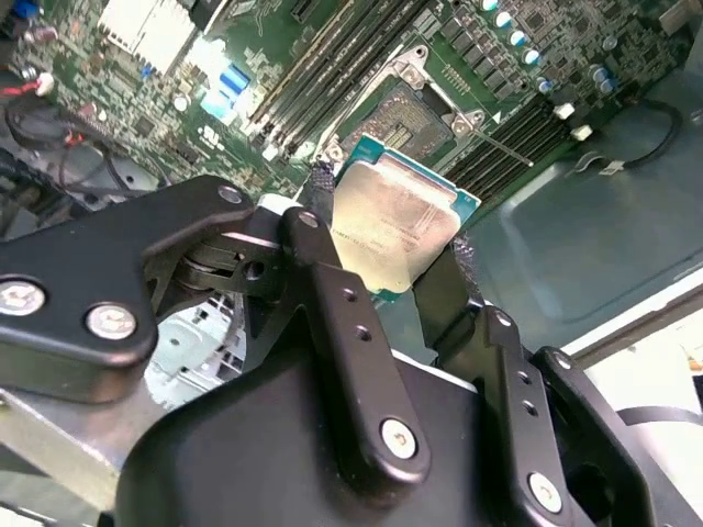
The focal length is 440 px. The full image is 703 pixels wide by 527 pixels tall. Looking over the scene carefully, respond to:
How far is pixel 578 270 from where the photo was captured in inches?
9.08

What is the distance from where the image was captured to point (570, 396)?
10.2 cm

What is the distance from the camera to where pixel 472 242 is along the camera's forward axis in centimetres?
32.0

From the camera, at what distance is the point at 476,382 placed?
100 millimetres

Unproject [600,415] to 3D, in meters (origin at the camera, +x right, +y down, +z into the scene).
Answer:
(0.056, 0.035, 0.097)

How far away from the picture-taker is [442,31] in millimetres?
255

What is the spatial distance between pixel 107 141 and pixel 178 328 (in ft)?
0.459

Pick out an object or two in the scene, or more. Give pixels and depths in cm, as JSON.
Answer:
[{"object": "cpu", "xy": [393, 224], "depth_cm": 14.3}]

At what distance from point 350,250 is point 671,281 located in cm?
13.6

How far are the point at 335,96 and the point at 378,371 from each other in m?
0.242

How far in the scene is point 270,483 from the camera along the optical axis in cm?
5.5

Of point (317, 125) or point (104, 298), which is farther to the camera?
point (317, 125)

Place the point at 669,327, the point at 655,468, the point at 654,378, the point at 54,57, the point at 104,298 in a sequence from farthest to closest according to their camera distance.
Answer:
the point at 654,378
the point at 54,57
the point at 669,327
the point at 655,468
the point at 104,298

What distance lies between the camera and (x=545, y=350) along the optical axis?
0.115m

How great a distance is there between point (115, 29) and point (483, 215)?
271 mm

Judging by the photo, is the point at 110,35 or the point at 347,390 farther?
the point at 110,35

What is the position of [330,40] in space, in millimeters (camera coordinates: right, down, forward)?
(-12, -133, 260)

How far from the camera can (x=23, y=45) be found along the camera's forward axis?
27.1 centimetres
